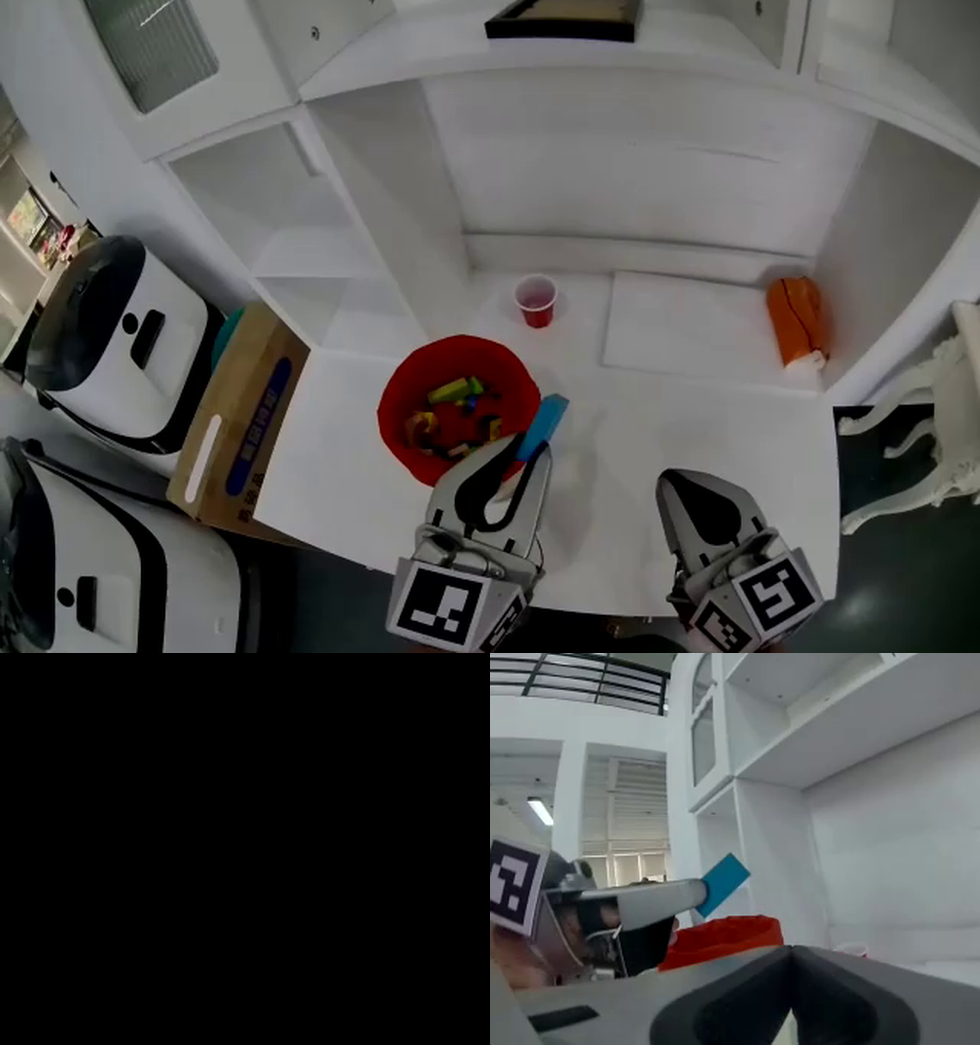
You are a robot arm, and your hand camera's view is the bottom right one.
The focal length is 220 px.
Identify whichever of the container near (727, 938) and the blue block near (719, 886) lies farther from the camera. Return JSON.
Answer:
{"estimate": "container"}
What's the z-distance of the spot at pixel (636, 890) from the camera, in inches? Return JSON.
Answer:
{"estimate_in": 6.9}
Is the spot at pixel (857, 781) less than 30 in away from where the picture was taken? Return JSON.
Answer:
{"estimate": true}
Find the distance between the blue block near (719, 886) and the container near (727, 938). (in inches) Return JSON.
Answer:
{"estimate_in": 7.6}
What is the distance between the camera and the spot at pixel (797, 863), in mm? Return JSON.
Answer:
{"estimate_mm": 537}
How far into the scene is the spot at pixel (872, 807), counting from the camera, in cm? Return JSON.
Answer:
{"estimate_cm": 42.3}
